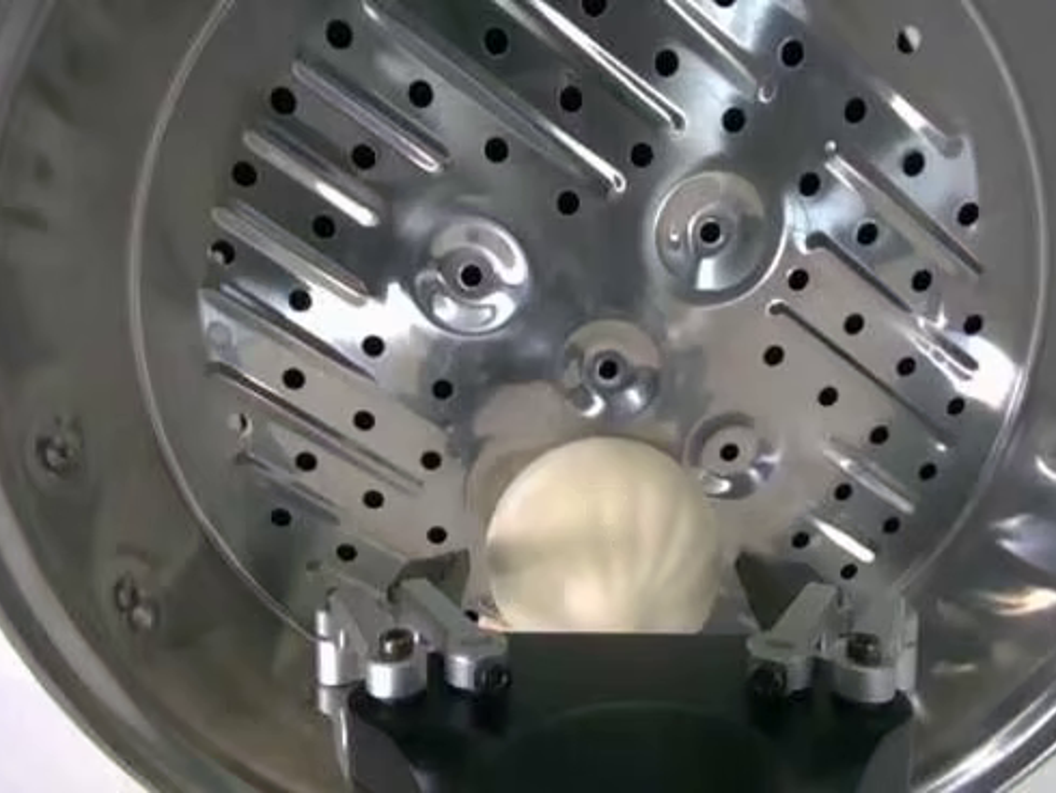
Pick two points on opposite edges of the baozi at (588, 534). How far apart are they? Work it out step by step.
Actual size ≈ 8.0 cm
Edges: (485, 534), (718, 534)
Apparent size = 718 − 485 = 233 px
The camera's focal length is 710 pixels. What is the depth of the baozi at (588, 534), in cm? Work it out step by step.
Depth = focal length × actual size / apparent size = 710 × 8.0 / 233 = 24.4 cm
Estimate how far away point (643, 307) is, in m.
0.217
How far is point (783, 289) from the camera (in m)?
0.218
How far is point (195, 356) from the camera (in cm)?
21.1
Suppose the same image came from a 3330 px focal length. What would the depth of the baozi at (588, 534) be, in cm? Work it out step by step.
Depth = focal length × actual size / apparent size = 3330 × 8.0 / 233 = 114.3 cm
